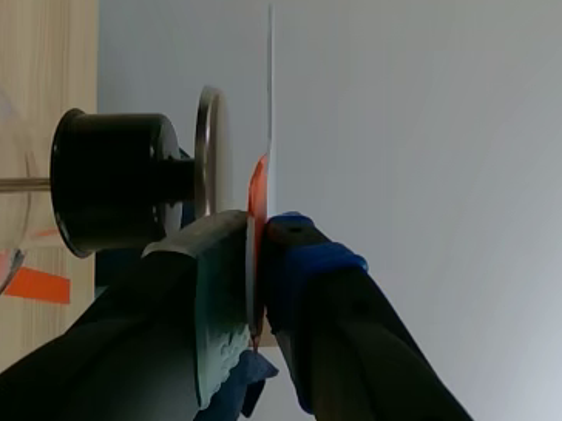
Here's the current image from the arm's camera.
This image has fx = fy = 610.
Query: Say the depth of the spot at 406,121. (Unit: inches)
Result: Approx. 39.0 in
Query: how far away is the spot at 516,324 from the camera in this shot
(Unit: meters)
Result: Approx. 1.243 m
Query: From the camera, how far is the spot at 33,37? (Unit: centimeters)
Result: Approx. 43.2 cm
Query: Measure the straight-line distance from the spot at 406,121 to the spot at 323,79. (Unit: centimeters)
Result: Approx. 15.6 cm
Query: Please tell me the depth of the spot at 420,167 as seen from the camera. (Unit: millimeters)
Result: Approx. 1039 mm
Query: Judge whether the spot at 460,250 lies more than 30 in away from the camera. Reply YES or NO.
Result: YES
